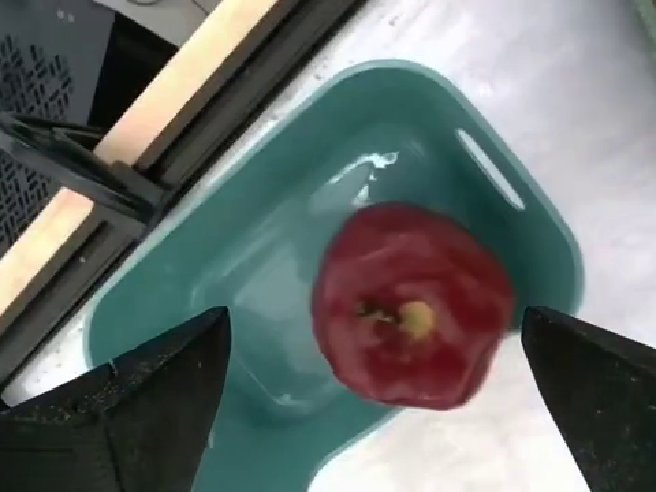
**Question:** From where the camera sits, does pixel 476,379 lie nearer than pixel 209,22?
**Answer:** yes

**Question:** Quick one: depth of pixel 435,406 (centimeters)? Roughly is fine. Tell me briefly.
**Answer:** About 12 cm.

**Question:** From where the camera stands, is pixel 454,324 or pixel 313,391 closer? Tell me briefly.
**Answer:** Looks like pixel 454,324.

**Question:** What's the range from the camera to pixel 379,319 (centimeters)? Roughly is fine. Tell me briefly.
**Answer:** The depth is 11 cm.

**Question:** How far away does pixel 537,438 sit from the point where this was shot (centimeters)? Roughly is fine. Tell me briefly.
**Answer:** I'd estimate 21 cm.

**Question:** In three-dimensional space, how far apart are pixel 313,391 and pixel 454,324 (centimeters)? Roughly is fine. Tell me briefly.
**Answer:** My estimate is 11 cm.

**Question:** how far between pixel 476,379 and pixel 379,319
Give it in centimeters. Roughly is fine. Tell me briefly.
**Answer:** The distance is about 3 cm.

